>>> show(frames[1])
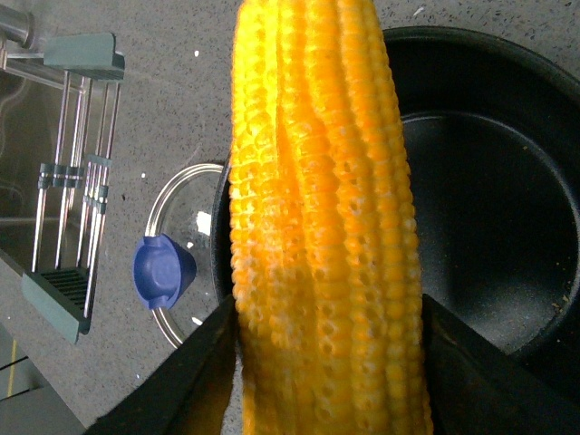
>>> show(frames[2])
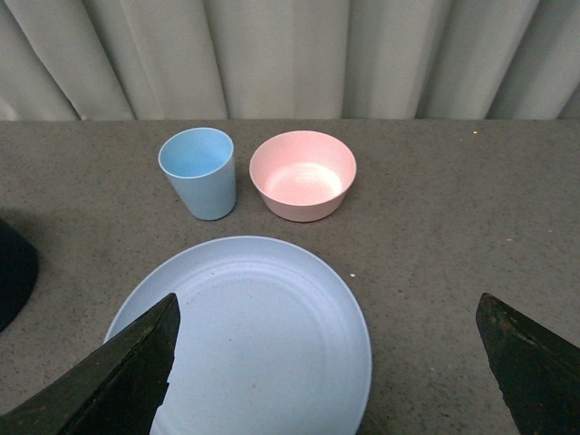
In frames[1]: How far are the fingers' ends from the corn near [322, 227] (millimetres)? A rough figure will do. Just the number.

31

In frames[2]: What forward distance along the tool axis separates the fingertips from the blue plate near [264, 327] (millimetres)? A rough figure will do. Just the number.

161

